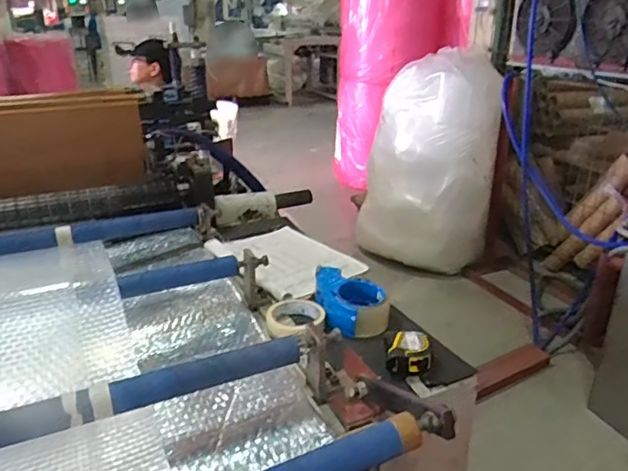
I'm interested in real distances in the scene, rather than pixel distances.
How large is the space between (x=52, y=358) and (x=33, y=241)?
44.4 centimetres

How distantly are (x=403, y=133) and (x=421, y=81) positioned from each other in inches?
9.98

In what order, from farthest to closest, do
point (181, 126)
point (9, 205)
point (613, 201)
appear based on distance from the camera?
point (613, 201) → point (181, 126) → point (9, 205)

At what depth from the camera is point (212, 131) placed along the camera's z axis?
134.1cm

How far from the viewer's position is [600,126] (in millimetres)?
2588

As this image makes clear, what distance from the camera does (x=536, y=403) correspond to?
6.153ft

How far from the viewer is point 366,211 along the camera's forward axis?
276.6 cm

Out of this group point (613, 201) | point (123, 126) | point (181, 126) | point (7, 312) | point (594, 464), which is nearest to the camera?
point (7, 312)

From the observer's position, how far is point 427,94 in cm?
247.1

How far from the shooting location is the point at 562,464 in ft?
5.57

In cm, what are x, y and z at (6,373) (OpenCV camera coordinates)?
(-36.7, 16.4, 63.6)

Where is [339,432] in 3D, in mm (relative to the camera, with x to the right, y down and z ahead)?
(33, 254, 687)

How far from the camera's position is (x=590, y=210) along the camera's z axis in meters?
2.40

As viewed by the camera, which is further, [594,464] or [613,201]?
[613,201]

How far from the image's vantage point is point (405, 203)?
259.2cm

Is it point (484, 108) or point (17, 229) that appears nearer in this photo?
point (17, 229)

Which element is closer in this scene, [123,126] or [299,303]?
[299,303]

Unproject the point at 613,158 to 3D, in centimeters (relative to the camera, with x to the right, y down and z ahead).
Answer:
(137.1, -35.4, 244.7)

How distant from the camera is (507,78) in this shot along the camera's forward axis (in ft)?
7.77

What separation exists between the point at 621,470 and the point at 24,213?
1.81 meters

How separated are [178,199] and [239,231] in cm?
17.1

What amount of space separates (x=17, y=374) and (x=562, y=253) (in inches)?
99.92

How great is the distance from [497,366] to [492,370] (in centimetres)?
2.2
